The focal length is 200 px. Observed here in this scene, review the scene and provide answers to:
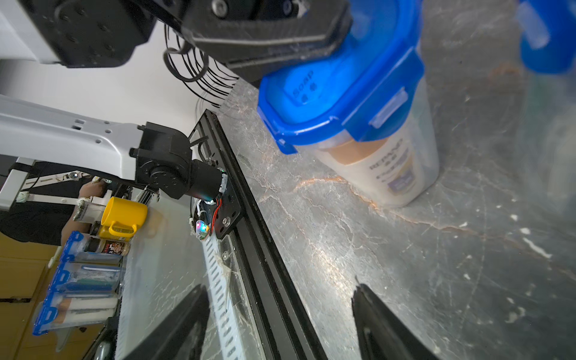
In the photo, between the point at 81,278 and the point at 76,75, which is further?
the point at 81,278

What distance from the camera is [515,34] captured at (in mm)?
171

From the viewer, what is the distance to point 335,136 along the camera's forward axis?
0.09 meters

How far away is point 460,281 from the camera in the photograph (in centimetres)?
14.5

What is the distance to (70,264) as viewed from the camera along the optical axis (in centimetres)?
56.6

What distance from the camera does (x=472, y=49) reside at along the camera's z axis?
7.44 inches

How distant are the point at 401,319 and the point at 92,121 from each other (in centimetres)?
39.9

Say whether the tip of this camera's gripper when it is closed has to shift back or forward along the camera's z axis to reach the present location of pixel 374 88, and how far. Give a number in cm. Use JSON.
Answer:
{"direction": "back", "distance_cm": 2.0}

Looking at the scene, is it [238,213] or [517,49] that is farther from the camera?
[238,213]

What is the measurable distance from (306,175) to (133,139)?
0.24 m

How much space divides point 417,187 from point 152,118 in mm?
650

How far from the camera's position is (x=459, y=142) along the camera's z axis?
17.2cm

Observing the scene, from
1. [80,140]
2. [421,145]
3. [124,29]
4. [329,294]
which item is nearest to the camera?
[421,145]

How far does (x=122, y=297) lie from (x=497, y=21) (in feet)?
2.84

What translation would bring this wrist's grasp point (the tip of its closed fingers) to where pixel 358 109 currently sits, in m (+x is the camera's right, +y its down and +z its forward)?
(0.029, -0.076, -0.017)

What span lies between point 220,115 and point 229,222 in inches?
12.35

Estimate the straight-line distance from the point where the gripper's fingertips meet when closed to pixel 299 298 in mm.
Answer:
149

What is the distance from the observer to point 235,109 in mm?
484

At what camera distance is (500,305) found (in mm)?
129

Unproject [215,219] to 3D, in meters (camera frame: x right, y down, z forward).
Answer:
(-0.118, 0.066, 0.357)

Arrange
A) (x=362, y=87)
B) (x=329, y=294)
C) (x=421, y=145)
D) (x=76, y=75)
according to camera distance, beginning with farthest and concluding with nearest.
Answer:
(x=76, y=75)
(x=329, y=294)
(x=421, y=145)
(x=362, y=87)

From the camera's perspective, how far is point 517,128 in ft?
0.50

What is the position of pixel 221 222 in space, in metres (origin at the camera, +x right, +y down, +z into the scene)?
(-0.103, 0.069, 0.345)

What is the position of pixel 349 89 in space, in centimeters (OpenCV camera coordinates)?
(2.7, -3.3, 7.9)

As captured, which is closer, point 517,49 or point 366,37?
point 366,37

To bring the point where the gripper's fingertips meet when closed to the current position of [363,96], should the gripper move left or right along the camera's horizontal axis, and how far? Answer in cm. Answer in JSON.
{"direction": "right", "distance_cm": 3.1}

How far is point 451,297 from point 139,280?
2.096ft
